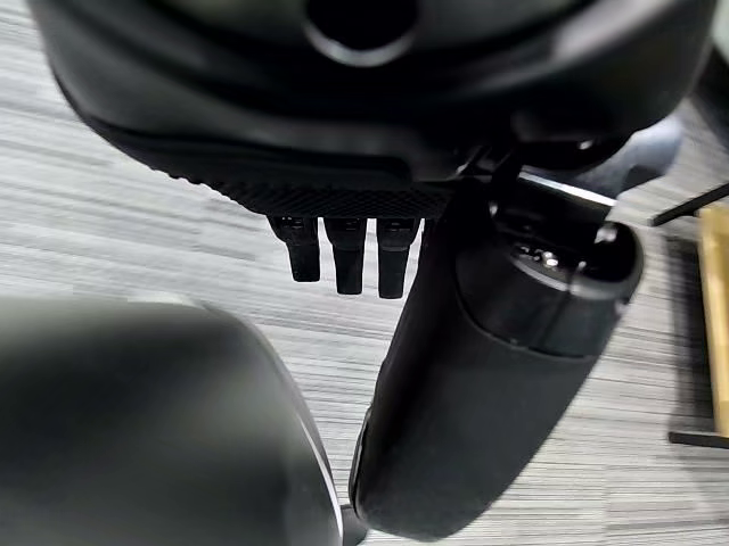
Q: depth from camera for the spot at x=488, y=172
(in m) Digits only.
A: 0.058
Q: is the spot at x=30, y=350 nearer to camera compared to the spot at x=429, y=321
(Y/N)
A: N.
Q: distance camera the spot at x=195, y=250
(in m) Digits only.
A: 0.533
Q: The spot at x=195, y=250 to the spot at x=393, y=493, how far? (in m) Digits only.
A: 0.546
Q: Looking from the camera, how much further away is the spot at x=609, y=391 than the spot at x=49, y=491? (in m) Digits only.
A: 0.601
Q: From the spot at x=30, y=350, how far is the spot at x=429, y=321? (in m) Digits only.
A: 0.212
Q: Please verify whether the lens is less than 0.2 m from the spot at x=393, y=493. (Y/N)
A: Y.
